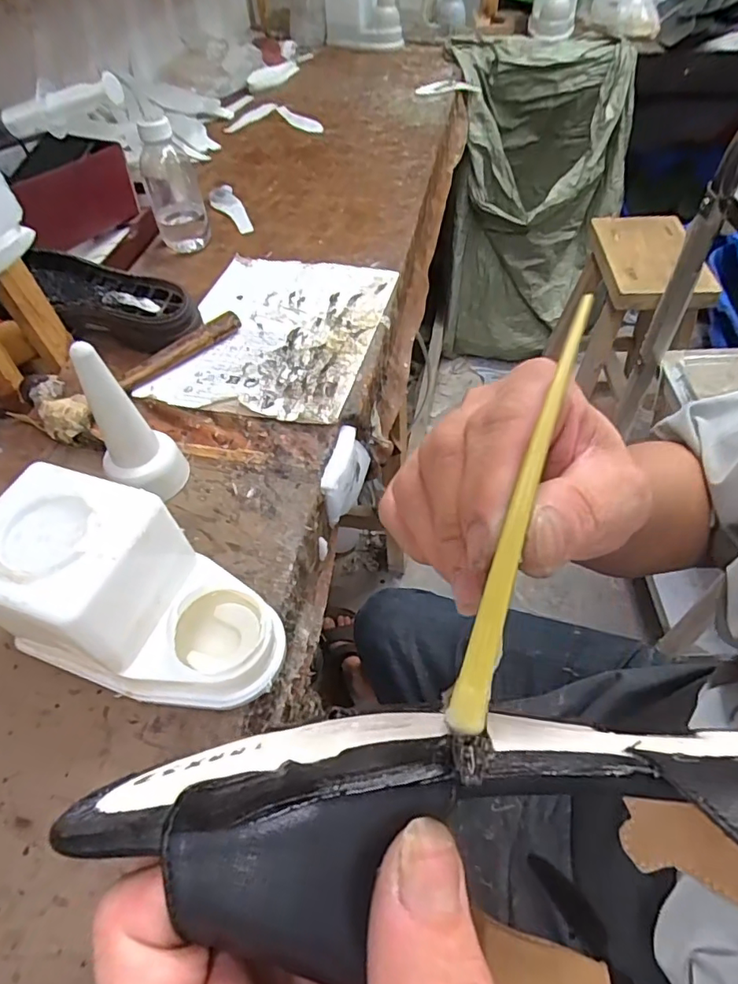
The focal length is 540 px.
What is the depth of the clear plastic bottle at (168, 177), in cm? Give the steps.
Opposite edges: (153, 120), (190, 254)
True span ≈ 19.8 cm
Span in pixels = √((190 - 153)² + (254 - 120)²) = 139 px
Distance from the camera = focal length · true span / span in pixels = 540 · 19.8 / 139 = 76.9 cm
